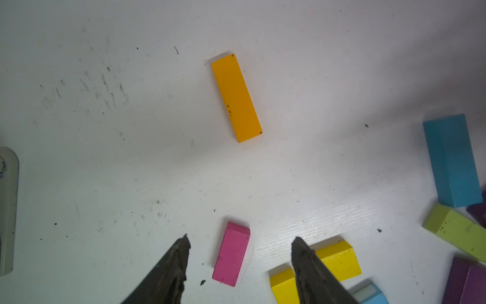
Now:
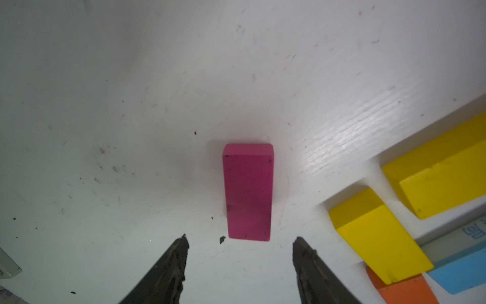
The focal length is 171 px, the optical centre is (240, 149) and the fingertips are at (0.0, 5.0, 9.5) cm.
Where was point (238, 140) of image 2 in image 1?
[234, 221]
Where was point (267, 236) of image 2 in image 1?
[234, 284]
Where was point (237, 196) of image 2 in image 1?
[226, 252]
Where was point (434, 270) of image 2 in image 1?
out of view
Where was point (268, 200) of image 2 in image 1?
[241, 260]
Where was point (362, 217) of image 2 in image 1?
[284, 282]
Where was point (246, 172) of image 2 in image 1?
[235, 239]
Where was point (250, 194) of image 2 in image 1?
[233, 252]
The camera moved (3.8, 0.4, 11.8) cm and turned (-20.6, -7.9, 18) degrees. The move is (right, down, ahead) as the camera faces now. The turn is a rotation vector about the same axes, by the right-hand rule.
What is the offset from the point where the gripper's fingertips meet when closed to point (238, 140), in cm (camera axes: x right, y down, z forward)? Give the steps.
Match in image 1: (234, 221)
Lens distortion: small
Corrected for the turn = (234, 221) rotated by (20.6, 7.9, -18) degrees = (269, 152)
Parallax in x = 269 - 238 = 31 px
Pixels from centre = 269 - 240 = 29 px
Depth = (focal length * move right - pixels from centre * move ahead) / parallax = (171 * 3.8 - 29 * 11.8) / 31 = (649.8 - 342.2) / 31 = 307.6 / 31 = 9.9 cm
Right of the camera = (x - centre x) * depth / focal length = (238 - 240) * 9.9 / 171 = -0.1 cm
Down from the camera = (y - centre y) * depth / focal length = (140 - 149) * 9.9 / 171 = -0.5 cm
Offset = (right, down, depth) - fingertips = (-0.1, -0.5, 9.9) - (0.0, 5.0, 9.5) = (-0.1, -5.5, 0.4) cm
Is that point where the fingertips would close? no
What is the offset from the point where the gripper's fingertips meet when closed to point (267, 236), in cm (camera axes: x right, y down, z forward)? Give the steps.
Match in image 1: (234, 284)
Lens distortion: small, but non-square pixels can throw off triangulation
Depth ≈ 11.2 cm
Right of the camera ≈ 1.8 cm
Down from the camera ≈ 5.4 cm
Offset = (right, down, depth) - fingertips = (1.8, 5.4, 11.2) - (0.0, 5.0, 9.5) = (1.8, 0.4, 1.7) cm
Is that point where the fingertips would close? maybe
